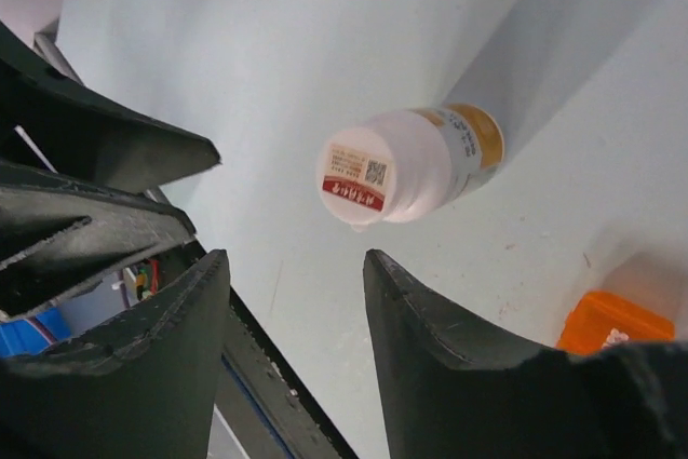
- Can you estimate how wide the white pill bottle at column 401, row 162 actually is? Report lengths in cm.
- Around 4.5 centimetres across.
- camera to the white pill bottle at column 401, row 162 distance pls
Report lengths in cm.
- The camera is 17.5 centimetres from the white pill bottle at column 401, row 162.
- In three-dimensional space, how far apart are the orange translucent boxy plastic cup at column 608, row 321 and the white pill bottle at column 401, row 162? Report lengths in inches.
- It's about 5.2 inches.
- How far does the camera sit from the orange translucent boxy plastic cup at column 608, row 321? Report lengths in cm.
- About 21.3 centimetres from the camera.
